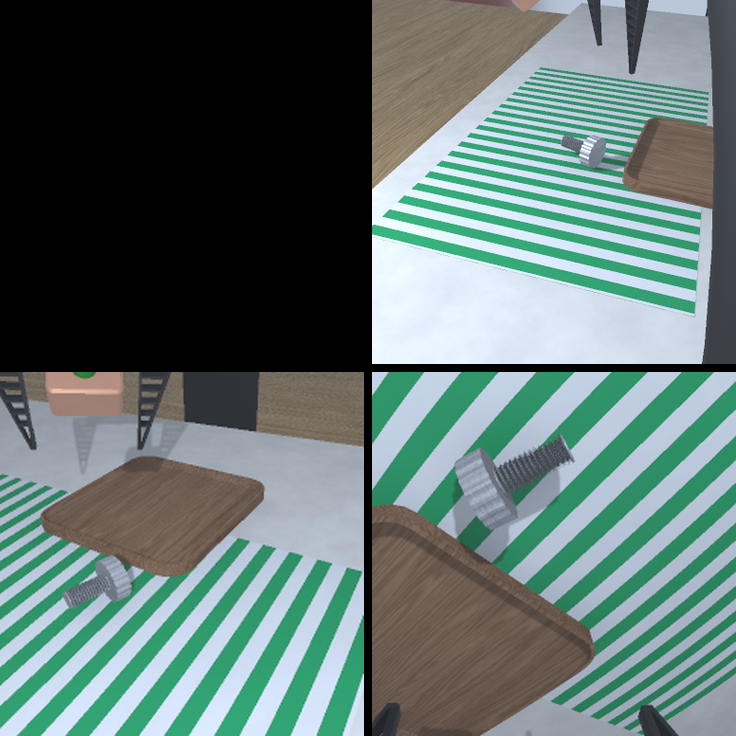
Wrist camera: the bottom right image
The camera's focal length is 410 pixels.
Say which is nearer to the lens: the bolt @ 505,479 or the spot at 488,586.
the bolt @ 505,479
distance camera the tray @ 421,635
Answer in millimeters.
333 mm
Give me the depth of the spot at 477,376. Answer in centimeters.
22.3 cm
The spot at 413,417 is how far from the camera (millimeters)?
229 mm
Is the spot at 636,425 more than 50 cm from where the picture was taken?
no
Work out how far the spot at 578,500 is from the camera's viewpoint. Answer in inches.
11.3 in
